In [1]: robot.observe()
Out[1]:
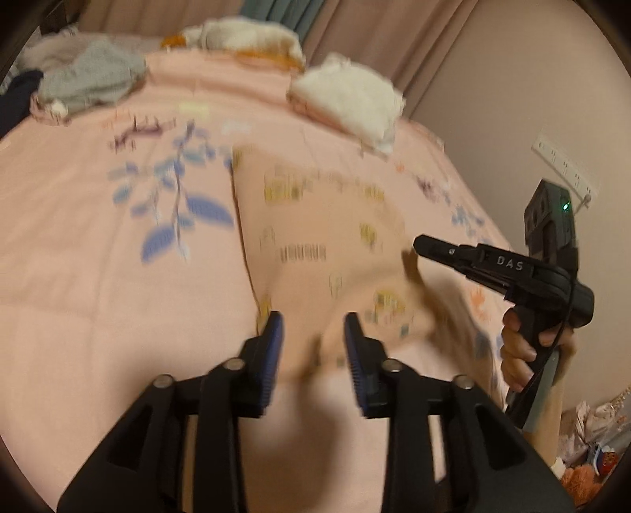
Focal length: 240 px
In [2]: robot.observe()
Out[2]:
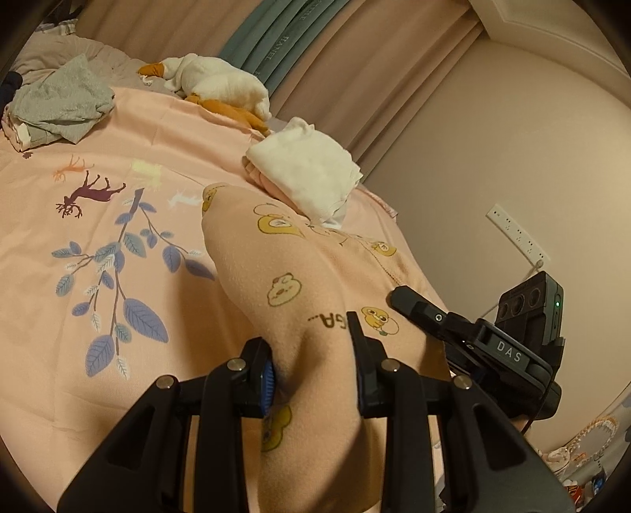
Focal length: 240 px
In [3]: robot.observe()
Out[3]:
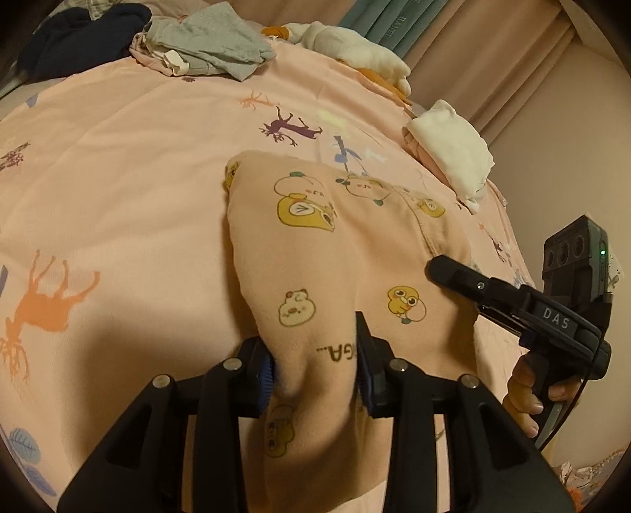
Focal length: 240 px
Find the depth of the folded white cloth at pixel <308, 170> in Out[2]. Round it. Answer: 22 inches
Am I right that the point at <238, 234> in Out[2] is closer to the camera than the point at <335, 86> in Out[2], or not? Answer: yes
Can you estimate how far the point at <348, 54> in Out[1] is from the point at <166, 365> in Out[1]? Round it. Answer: 61 inches
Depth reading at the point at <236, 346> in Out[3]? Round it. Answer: 4 inches
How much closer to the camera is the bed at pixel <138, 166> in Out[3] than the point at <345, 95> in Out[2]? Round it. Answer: 43 inches
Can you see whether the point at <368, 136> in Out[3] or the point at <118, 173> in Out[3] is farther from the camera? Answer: the point at <368, 136> in Out[3]
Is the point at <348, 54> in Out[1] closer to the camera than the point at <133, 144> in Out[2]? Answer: no
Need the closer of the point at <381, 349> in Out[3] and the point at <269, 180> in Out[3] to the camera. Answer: the point at <381, 349> in Out[3]
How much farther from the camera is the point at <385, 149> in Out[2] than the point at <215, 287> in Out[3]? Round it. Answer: 57 inches
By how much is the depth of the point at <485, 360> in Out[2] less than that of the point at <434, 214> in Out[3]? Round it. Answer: 2 inches
